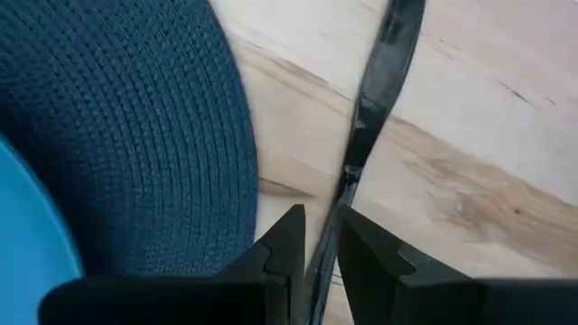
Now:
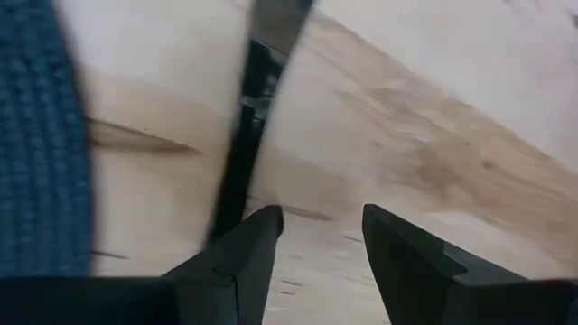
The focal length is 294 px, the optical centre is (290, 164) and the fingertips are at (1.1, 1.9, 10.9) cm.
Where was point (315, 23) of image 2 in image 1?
[390, 120]
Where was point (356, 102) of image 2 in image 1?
[416, 167]
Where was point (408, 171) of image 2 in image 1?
[454, 213]
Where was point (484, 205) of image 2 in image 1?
[517, 240]
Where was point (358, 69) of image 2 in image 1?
[418, 147]
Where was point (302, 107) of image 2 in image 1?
[381, 171]
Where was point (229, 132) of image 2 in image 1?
[334, 187]
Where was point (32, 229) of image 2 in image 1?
[223, 239]
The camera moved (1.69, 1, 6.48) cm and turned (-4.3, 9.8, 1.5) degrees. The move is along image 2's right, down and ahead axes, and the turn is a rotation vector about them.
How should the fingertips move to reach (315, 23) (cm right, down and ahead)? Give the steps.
Match in image 1: (390, 120)
Lens distortion: small
Corrected for the turn = (390, 120) rotated by (4.3, -9.8, -1.5) degrees = (336, 98)
Parallax in y = 98 − 23 = 75 px
Pixels from centre = 98 − 164 = -66 px
Depth = (focal length × move down − pixels from centre × move ahead) / parallax = (294 × 1 − (-66) × 6.48) / 75 = (294 − (-427.68)) / 75 = 721.68 / 75 = 9.6 cm
Right of the camera = (x − centre x) × depth / focal length = (315 − 290) × 9.6 / 294 = 0.8 cm
Down from the camera = (y − centre y) × depth / focal length = (23 − 164) × 9.6 / 294 = -4.6 cm
Offset = (right, down, depth) − fingertips = (0.8, -4.6, 9.6) − (1.1, 1.9, 10.9) = (-0.3, -6.5, -1.3) cm
Between the fingers? no
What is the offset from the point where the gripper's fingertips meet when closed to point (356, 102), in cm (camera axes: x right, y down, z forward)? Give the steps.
Match in image 1: (416, 167)
Lens distortion: small
Corrected for the turn = (416, 167) rotated by (4.3, -9.8, -1.5) degrees = (360, 143)
Parallax in y = 143 − 102 = 41 px
Pixels from centre = 143 − 164 = -21 px
Depth = (focal length × move down − pixels from centre × move ahead) / parallax = (294 × 1 − (-21) × 6.48) / 41 = (294 − (-136.08)) / 41 = 430.08 / 41 = 10.5 cm
Right of the camera = (x − centre x) × depth / focal length = (356 − 290) × 10.5 / 294 = 2.4 cm
Down from the camera = (y − centre y) × depth / focal length = (102 − 164) × 10.5 / 294 = -2.2 cm
Offset = (right, down, depth) − fingertips = (2.4, -2.2, 10.5) − (1.1, 1.9, 10.9) = (1.3, -4.1, -0.4) cm
Between the fingers? no
